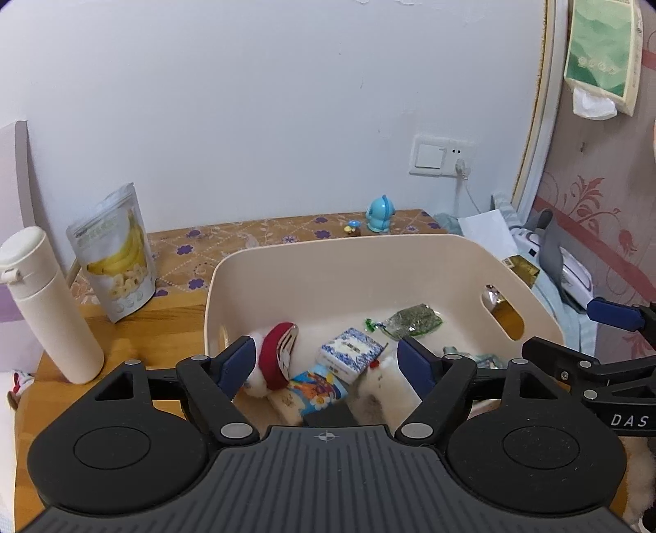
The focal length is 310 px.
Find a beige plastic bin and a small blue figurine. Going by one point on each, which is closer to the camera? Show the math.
Beige plastic bin: pixel (328, 267), depth: about 31.5 cm
Small blue figurine: pixel (380, 213), depth: about 54.0 cm
Comparison: 31.5 < 54.0
Closer to the camera: beige plastic bin
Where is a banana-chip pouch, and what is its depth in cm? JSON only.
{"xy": [115, 254], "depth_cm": 31.1}
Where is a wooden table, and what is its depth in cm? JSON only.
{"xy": [135, 340], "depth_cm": 31.3}
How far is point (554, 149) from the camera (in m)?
0.59
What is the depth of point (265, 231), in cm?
54.3
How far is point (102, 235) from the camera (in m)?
0.29
